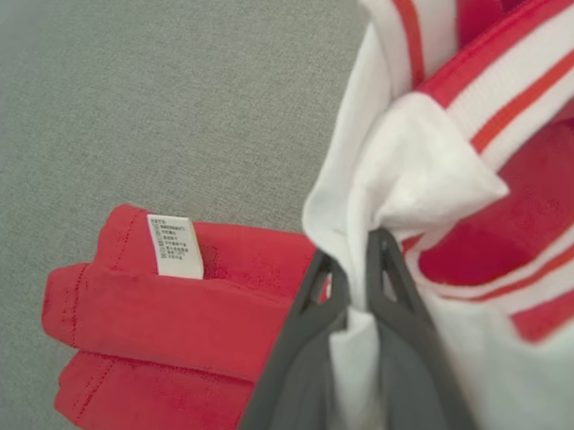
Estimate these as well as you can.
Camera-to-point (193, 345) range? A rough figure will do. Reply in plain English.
Measured from the camera, point (193, 345) is 9 in away.
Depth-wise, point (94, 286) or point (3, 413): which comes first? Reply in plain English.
For point (94, 286) versus point (3, 413), closer to the camera is point (94, 286).
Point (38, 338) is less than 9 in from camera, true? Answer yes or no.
No
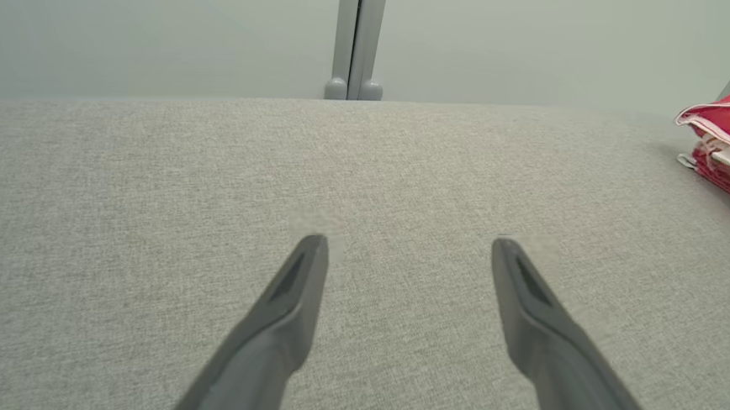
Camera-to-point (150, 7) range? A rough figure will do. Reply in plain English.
Measured from the camera, point (150, 7) is 23 in away.
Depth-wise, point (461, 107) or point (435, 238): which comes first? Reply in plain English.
For point (461, 107) versus point (435, 238), closer to the camera is point (435, 238).
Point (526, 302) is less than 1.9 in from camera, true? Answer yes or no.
No
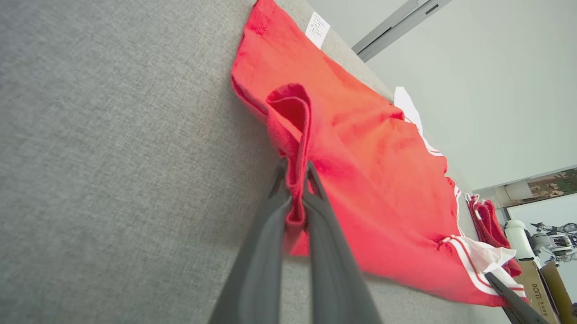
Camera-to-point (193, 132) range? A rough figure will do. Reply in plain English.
Measured from the camera, point (193, 132) is 5 in away.
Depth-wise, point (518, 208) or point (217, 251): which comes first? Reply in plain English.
For point (518, 208) versus point (217, 251), closer to the camera is point (217, 251).
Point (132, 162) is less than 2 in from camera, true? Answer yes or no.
No
